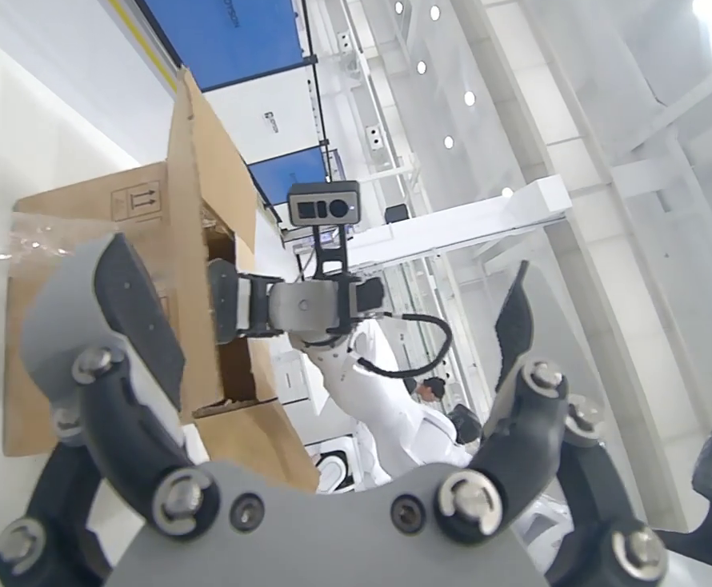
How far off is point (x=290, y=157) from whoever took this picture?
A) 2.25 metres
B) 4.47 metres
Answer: B
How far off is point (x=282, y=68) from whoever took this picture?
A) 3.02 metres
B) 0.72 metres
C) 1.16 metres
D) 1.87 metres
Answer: A
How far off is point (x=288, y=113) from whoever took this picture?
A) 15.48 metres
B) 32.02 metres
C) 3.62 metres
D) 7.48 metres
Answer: C
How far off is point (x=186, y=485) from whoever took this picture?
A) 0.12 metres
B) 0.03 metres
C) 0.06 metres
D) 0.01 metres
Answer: C
